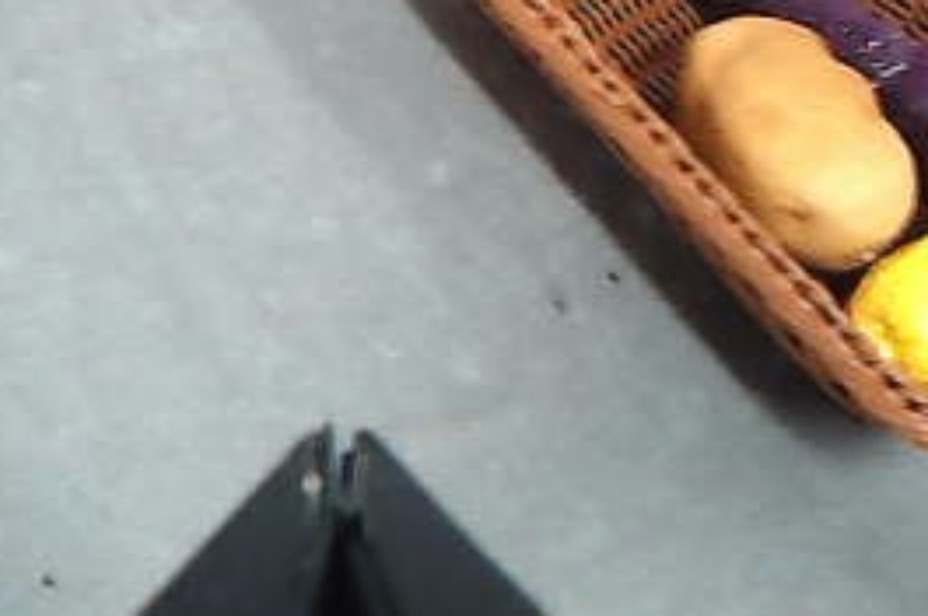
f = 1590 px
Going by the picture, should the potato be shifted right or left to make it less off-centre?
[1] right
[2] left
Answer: 2
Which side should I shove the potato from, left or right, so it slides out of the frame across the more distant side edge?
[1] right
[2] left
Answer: 1
